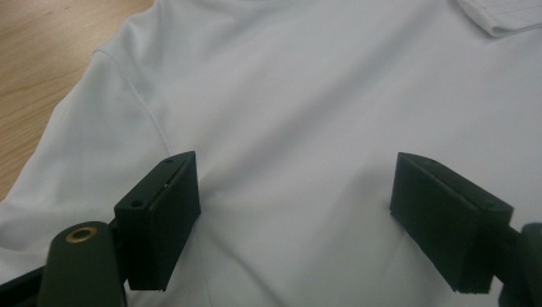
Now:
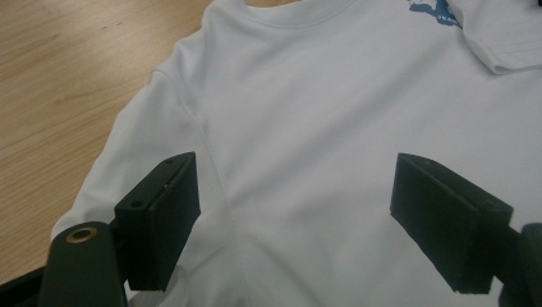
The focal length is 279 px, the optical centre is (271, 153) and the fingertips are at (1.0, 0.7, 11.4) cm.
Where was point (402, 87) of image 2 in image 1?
[388, 59]
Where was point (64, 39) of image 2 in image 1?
[2, 27]
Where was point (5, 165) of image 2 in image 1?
out of view
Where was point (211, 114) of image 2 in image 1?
[169, 100]
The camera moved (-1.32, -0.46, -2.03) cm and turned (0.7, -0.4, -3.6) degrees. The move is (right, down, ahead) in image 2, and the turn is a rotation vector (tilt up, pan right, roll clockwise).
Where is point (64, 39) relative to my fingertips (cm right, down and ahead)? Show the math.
In image 1: (2, 27)
Lens distortion: small
Corrected for the turn = (2, 27) rotated by (-0.7, 0.4, 3.6) degrees = (15, 16)
Parallax in x = 15 - 64 = -49 px
Pixels from centre = 15 - 271 = -256 px
Depth = (focal length × move right - pixels from centre × move ahead) / parallax = (279 × (-1.32) - (-256) × (-2.03)) / (-49) = (-368.28 - 519.68) / (-49) = -887.96 / (-49) = 18.1 cm
Right of the camera ≈ -13.6 cm
Down from the camera ≈ -7.5 cm
From the fingertips = (right, down, depth) - fingertips = (-13.6, -7.5, 18.1) - (1.0, 0.7, 11.4) = (-14.6, -8.2, 6.7) cm
Between the fingers? no
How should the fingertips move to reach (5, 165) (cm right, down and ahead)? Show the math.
In image 1: out of view, so can't triangulate
Depth by eye ≈ 13.5 cm
Right of the camera = (x - centre x) × depth / focal length = (5 - 271) × 13.5 / 279 = -12.9 cm
Down from the camera = (y - centre y) × depth / focal length = (165 - 153) × 13.5 / 279 = 0.6 cm
From the fingertips = (right, down, depth) - fingertips = (-12.9, 0.6, 13.5) - (1.0, 0.7, 11.4) = (-13.9, -0.1, 2.1) cm
Between the fingers? no
